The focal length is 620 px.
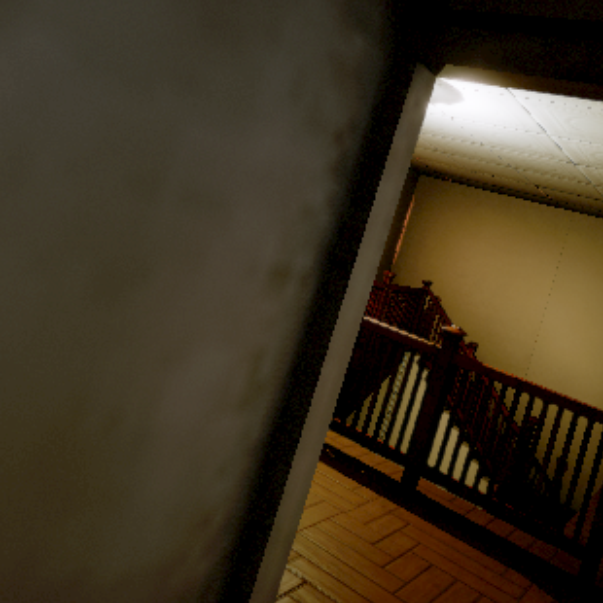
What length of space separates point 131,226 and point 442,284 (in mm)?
9680

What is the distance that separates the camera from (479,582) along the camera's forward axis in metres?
3.33

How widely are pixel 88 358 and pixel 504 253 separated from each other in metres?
9.42

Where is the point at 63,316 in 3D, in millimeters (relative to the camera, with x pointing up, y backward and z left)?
(-16, -1358, 463)

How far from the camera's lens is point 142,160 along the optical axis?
136 centimetres

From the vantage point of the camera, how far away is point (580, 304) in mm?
9240

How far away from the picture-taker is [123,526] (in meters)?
1.70

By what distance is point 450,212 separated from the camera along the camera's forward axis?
10.6 meters

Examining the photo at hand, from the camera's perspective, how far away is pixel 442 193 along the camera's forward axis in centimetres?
1073

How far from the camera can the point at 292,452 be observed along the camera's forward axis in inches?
81.4

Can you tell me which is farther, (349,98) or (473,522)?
(473,522)

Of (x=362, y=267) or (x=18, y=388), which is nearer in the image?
(x=18, y=388)

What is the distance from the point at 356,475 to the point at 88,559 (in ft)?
9.22

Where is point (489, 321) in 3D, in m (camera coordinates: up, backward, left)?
(-0.32, -10.12, -3.12)

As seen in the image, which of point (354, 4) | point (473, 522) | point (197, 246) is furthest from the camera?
point (473, 522)

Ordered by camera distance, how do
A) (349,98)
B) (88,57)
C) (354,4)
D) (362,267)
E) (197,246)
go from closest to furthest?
(88,57) → (197,246) → (354,4) → (349,98) → (362,267)

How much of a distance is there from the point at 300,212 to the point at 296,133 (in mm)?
239

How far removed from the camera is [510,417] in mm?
3890

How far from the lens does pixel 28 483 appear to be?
1.44 meters

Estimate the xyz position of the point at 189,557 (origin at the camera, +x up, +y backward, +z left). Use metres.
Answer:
(-0.69, -1.95, 0.29)

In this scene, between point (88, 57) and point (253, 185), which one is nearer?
point (88, 57)

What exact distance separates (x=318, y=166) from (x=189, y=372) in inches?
25.8

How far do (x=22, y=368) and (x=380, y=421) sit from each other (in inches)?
132
